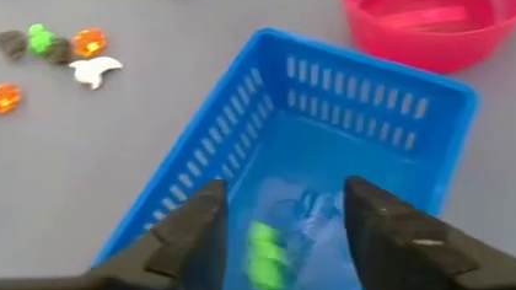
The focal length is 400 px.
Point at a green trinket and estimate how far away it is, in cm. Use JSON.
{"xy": [267, 256], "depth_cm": 19.7}
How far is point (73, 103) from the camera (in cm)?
29.6
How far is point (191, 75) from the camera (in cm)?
28.7
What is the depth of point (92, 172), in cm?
26.0
